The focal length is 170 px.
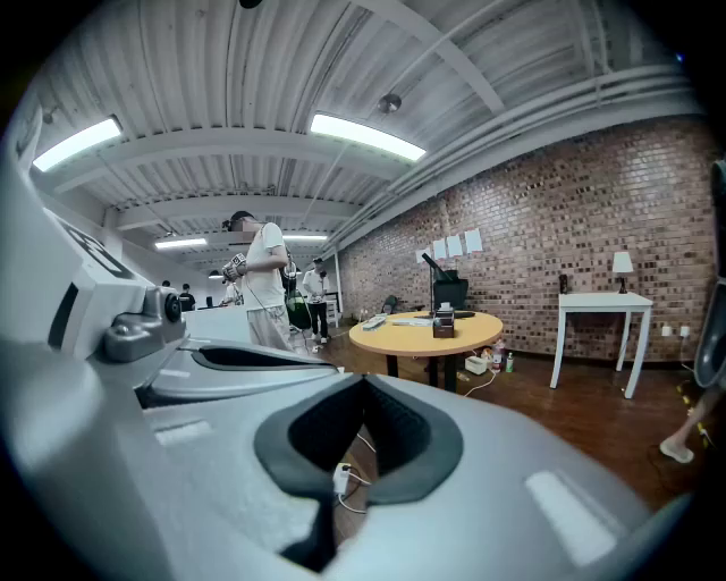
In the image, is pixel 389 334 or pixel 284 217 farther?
pixel 284 217

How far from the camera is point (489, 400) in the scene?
1118 millimetres

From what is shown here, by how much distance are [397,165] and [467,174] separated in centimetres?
111.9

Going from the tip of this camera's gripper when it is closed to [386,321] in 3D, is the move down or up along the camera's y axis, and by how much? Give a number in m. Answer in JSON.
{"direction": "down", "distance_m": 0.209}

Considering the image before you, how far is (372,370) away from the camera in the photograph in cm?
210.7

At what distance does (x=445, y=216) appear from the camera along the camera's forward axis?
2.382 meters

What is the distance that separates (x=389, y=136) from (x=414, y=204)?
1.648 m

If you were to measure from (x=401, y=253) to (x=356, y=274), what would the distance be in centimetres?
177.2

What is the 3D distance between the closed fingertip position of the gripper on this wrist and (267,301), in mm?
1391

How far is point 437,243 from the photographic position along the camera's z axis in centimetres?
257.8

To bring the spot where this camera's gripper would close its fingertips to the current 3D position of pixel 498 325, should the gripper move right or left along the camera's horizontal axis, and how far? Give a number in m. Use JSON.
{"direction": "right", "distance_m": 0.762}

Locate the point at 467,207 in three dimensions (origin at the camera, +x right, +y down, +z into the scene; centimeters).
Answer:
(144.3, -113.5, 205.8)

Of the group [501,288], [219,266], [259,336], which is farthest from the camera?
[219,266]

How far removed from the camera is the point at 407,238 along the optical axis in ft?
10.156

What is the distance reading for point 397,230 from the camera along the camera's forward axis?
10.838 feet

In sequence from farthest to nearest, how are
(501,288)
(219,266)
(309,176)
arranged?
(219,266), (309,176), (501,288)

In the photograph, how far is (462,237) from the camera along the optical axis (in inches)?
86.69

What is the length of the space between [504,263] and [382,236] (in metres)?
2.489

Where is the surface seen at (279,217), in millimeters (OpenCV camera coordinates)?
(-2104, -1758, 3821)

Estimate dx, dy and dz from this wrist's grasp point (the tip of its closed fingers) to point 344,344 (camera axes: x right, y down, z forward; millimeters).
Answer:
(-387, 1037, 3113)

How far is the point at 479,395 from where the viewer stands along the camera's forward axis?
1.212 m

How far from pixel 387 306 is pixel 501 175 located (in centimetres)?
299.1

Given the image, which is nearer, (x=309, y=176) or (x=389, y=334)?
(x=389, y=334)

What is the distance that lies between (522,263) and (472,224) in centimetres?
84.2

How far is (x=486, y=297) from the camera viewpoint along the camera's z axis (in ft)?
6.530

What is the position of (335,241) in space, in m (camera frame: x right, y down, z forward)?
(-0.883, -1.415, 5.007)

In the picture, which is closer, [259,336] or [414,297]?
[259,336]
